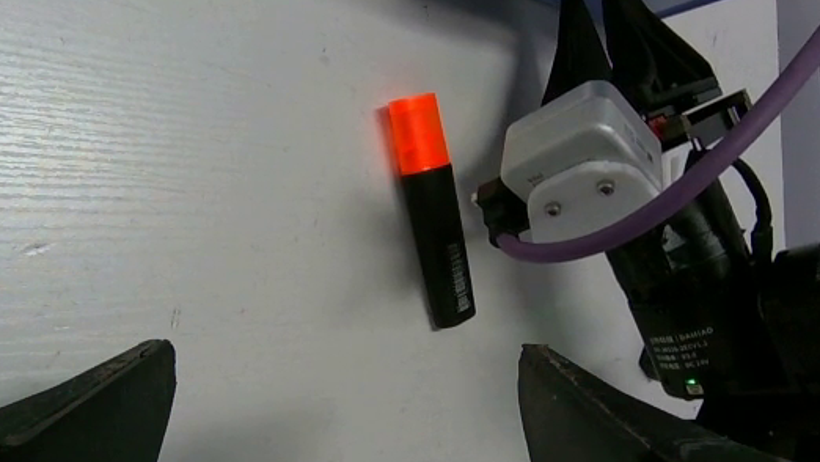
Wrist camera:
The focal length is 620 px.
Forward distance along the approach axis, fingertips to the orange-capped black highlighter in inches? Number only. 4.6
What is the lateral distance, with direction, from the gripper tips to the orange-capped black highlighter in inches? Number only. Positive means left. -1.4
